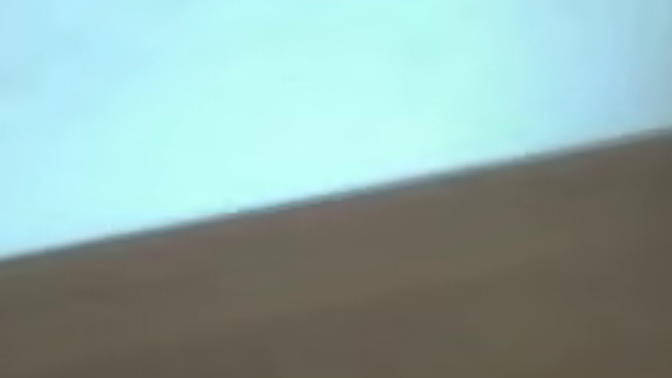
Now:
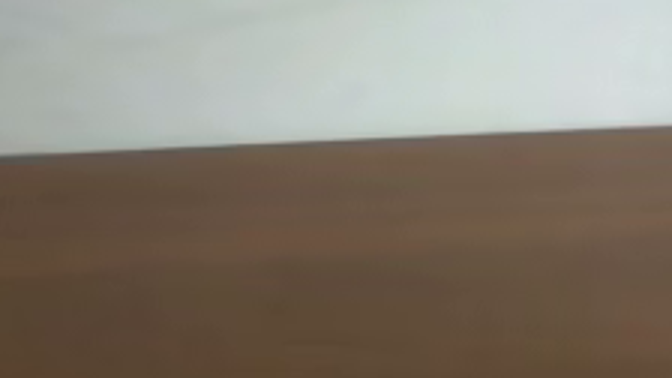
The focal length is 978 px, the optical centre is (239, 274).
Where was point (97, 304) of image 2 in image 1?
out of view
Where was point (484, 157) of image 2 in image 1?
[185, 244]
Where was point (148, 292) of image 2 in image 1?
out of view
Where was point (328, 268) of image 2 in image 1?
out of view
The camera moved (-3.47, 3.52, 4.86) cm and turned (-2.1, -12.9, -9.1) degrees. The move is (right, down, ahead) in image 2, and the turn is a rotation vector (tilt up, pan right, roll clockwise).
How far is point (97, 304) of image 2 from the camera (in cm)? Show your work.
Same point in image 1: out of view, so can't triangulate
Estimated depth ≈ 46.9 cm
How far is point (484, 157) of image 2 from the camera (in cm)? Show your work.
Same point in image 1: (185, 244)
Lens distortion: small
With the camera's turn undone = (185, 244) rotated by (2.1, 12.9, 9.1) degrees = (415, 217)
Parallax in x = 415 − 484 = -69 px
Pixels from centre = 415 − 239 = 176 px
Depth = (focal length × move right − pixels from centre × move ahead) ÷ parallax = (978 × (-3.47) − 176 × 4.86) ÷ (-69) = (-3393.66 − 855.36) ÷ (-69) = -4249.02 ÷ (-69) = 61.6 cm
